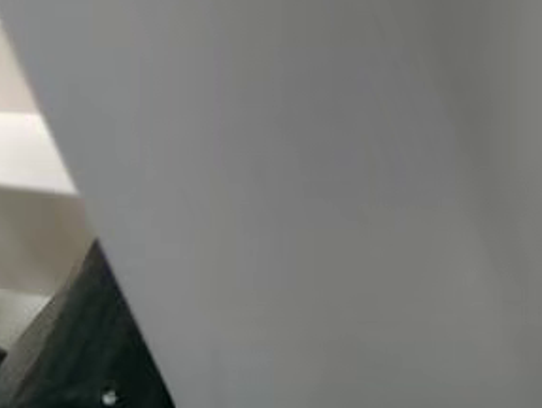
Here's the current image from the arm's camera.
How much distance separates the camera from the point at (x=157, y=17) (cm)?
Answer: 5.6 cm
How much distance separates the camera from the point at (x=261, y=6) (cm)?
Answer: 5.3 cm
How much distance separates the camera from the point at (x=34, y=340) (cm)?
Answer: 6.7 cm
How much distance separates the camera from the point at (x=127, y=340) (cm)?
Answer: 6.3 cm
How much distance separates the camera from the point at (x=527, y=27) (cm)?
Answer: 5.3 cm
